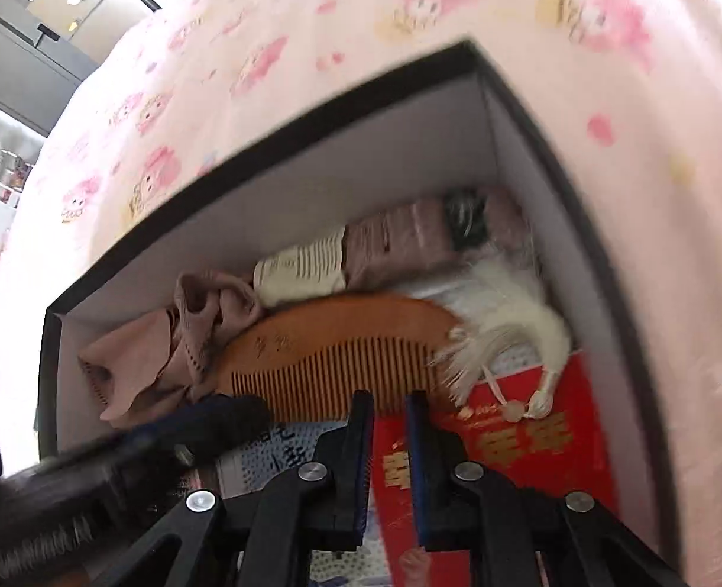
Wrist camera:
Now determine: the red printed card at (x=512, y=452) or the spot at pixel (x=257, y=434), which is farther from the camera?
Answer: It would be the spot at pixel (x=257, y=434).
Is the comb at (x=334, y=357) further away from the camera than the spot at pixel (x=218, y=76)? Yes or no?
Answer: No.
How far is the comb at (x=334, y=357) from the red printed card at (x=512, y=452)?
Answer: It comes to 0.075 m.
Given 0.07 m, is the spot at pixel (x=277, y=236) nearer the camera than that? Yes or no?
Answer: No.
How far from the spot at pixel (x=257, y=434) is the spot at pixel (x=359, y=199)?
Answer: approx 0.111 m
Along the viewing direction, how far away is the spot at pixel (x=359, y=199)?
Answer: It's roughly 0.157 m from the lens.
